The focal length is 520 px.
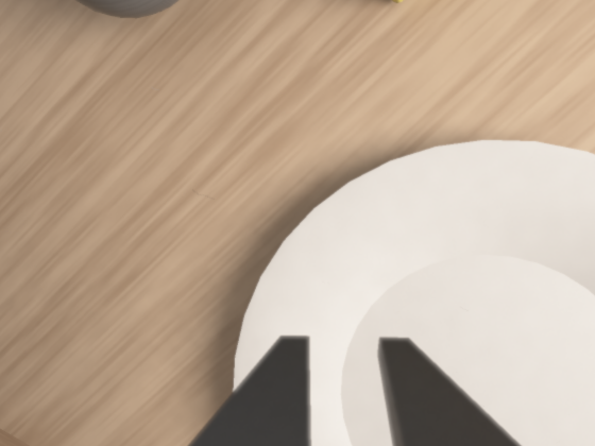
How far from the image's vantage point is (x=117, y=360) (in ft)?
0.802

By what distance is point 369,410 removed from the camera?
21.7 cm

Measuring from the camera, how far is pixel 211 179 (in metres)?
0.233

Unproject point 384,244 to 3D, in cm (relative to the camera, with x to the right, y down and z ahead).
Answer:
(3.4, 0.9, 20.8)

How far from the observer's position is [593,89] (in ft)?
0.655

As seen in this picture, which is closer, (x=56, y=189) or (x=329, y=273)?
(x=329, y=273)

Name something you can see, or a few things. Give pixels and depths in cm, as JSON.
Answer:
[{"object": "plate", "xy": [473, 295], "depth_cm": 20.7}]

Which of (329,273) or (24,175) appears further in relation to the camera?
(24,175)

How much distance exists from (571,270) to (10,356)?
0.837 ft

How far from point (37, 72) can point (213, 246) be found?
0.393ft

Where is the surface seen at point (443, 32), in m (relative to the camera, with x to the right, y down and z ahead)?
(0.059, -0.077, 0.211)

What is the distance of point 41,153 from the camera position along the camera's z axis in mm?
250

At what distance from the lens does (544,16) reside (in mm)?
203

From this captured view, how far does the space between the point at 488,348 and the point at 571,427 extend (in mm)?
42

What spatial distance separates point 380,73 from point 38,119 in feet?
0.530

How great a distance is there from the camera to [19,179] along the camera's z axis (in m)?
0.253

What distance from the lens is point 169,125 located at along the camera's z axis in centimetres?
23.6
